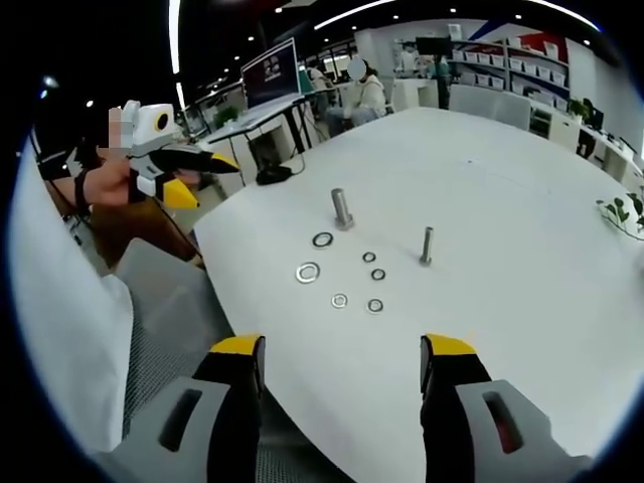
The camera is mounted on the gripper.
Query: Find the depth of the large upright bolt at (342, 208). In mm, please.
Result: 322 millimetres
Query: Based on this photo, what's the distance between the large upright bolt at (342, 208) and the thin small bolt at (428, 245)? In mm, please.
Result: 142 millimetres
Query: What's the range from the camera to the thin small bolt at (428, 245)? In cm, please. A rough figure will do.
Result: 23 centimetres
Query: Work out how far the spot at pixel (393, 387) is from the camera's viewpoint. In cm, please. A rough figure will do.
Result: 17 centimetres
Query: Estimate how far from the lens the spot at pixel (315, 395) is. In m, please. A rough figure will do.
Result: 0.18 metres
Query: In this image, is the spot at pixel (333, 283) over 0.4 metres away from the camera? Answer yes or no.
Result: no
